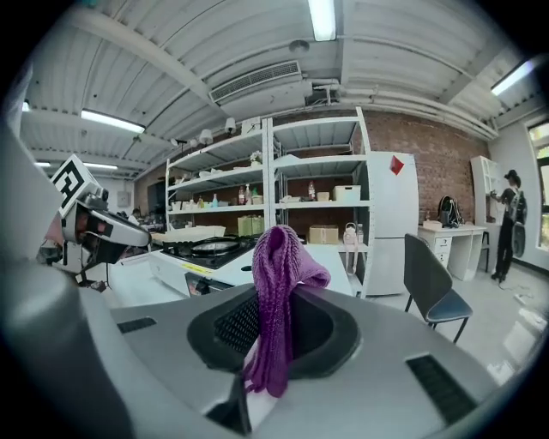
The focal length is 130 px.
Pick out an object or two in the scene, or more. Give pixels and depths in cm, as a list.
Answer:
- stove [201, 255]: 26.1 cm
- cloth [276, 296]: 8.2 cm

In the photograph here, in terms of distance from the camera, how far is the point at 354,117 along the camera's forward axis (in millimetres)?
967

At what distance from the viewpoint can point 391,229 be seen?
1002 millimetres

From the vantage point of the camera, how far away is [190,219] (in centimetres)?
247.1

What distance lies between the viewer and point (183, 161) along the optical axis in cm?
177.1

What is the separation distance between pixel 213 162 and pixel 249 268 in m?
2.407

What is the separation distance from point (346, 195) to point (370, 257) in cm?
62.5

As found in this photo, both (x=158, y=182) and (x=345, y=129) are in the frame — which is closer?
(x=345, y=129)

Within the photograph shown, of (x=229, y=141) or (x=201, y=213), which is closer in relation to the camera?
(x=229, y=141)

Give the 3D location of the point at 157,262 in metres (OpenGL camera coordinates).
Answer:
(-0.274, -0.102, -0.234)

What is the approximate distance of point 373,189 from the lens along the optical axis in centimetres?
98.8

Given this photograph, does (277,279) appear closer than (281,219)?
Yes

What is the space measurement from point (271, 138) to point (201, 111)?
74.27 inches

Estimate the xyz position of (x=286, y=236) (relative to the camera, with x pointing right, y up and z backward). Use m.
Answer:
(0.008, -0.013, -0.096)

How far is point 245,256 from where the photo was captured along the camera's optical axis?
10.06 inches

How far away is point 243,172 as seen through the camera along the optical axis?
1.425 m

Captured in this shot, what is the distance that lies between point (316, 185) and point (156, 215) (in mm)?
3768

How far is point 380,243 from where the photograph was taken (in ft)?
3.430
